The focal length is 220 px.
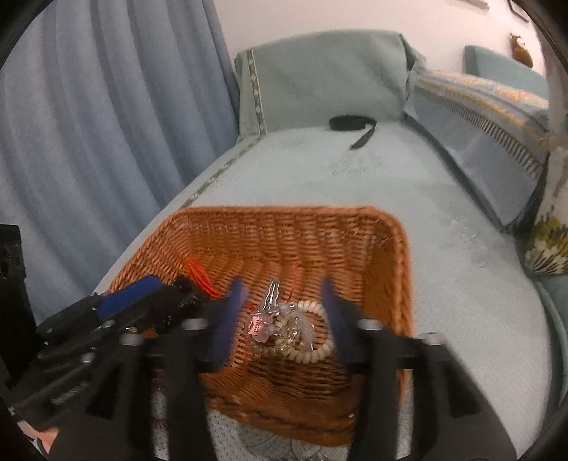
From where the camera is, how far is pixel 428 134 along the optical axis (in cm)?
52.0

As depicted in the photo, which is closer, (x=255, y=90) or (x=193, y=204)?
(x=193, y=204)

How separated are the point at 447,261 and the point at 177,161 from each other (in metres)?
0.798

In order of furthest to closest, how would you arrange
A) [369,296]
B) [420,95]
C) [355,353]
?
[420,95] → [369,296] → [355,353]

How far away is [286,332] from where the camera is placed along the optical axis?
150 mm

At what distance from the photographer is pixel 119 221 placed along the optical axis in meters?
0.492

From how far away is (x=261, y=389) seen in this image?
5.25 inches

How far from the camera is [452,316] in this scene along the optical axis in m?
0.151

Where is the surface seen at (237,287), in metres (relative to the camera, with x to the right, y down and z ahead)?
(-0.024, 0.030, 0.110)

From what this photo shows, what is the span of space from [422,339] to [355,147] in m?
0.541

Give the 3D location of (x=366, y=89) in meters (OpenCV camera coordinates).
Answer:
(0.340, -0.576, 0.710)

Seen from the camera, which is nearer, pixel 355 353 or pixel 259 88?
pixel 355 353

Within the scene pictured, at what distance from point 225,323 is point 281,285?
0.136 meters

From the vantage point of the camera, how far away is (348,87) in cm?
73.1

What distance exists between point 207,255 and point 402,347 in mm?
263

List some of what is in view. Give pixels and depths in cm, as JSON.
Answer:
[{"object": "basket", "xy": [397, 255], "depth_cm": 14.7}, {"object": "sofa seat", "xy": [355, 177], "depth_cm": 39.4}, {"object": "strap", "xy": [350, 124], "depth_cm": 70.4}]

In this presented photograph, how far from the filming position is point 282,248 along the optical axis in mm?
238

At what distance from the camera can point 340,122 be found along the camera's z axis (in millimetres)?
728
